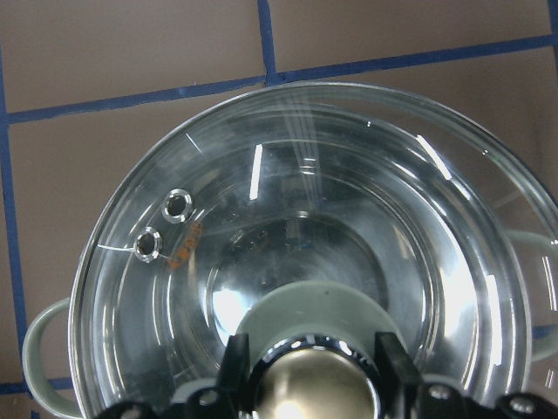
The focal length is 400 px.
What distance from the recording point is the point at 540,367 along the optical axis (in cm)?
32.5

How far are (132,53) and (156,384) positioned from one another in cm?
27.4

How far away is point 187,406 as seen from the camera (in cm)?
10.7

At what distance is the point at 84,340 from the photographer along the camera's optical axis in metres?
0.205

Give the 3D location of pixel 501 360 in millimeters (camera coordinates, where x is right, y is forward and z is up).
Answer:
(112, 207, -79)

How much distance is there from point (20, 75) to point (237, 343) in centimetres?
35.1

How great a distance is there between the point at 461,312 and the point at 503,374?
0.118 feet

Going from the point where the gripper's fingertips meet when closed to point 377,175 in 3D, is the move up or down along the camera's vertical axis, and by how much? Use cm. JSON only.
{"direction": "up", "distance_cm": 7.8}

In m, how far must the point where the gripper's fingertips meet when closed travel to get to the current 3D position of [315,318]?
0.020

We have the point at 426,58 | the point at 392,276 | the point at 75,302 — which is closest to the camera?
the point at 75,302

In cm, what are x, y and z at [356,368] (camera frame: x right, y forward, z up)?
(2.4, 13.3, -5.3)

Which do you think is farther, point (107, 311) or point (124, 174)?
point (124, 174)

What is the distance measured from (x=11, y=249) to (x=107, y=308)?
20.9 centimetres

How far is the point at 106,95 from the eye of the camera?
0.353 meters

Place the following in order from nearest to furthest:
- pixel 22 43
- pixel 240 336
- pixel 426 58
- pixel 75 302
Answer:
pixel 240 336 < pixel 75 302 < pixel 426 58 < pixel 22 43

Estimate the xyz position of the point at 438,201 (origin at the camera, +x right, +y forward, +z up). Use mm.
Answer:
(82, 214, 3)

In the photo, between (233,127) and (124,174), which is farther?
(124,174)

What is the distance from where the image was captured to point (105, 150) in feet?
1.155

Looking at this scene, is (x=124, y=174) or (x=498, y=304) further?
(x=124, y=174)

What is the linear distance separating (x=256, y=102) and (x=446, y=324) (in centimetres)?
16.9

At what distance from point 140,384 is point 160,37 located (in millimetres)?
280

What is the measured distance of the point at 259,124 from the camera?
0.212 meters

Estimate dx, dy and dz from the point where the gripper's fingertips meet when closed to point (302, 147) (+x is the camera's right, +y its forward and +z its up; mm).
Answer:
(-1, 62, 93)

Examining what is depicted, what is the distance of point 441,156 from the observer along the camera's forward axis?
0.202 metres

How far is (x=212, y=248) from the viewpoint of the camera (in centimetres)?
25.6

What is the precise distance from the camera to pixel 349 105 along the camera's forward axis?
0.203 m

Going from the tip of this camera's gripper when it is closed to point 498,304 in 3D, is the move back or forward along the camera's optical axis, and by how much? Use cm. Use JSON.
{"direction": "forward", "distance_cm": 4.8}
